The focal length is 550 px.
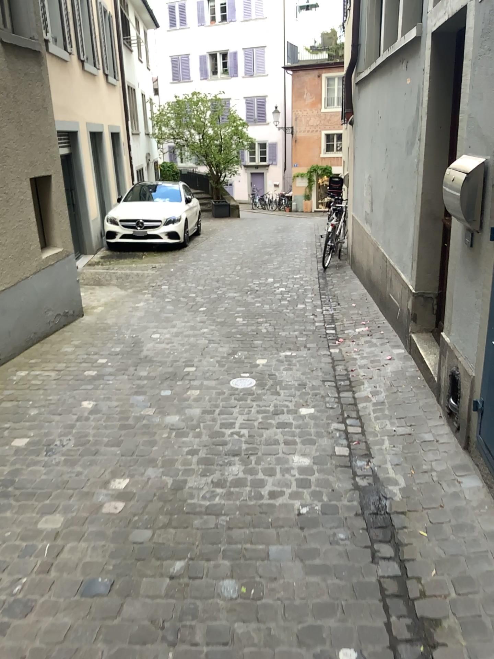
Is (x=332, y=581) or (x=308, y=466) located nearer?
(x=332, y=581)

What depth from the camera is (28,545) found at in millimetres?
2328

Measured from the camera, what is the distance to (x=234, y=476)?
9.27 feet

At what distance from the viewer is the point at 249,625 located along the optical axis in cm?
190

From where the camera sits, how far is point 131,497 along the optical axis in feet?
8.74

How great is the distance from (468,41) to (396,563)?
2425 mm

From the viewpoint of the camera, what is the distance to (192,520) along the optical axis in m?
2.48

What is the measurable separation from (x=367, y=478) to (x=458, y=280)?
3.93 ft

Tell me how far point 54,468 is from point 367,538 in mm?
1654

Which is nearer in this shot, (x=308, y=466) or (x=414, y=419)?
(x=308, y=466)

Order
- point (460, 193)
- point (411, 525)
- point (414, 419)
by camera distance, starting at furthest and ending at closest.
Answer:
point (414, 419) → point (460, 193) → point (411, 525)

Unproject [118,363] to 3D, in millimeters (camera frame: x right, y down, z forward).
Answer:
(-1032, 329, 4449)

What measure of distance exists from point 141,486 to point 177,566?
630 mm

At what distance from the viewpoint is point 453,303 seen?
313 centimetres

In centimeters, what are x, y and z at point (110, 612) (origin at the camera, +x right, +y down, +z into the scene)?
(-48, 104, 197)

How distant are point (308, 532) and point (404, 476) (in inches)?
25.3

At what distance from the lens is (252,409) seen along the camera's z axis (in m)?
3.58

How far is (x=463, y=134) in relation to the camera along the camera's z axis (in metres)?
2.78

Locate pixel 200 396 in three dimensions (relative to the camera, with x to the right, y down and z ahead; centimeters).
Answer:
(-31, 51, 379)

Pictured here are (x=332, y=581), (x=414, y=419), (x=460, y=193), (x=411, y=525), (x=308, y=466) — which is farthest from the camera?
(x=414, y=419)

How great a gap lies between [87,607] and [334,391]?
226 cm

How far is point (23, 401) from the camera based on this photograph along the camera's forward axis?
3.75 meters

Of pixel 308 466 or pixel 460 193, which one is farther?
pixel 308 466
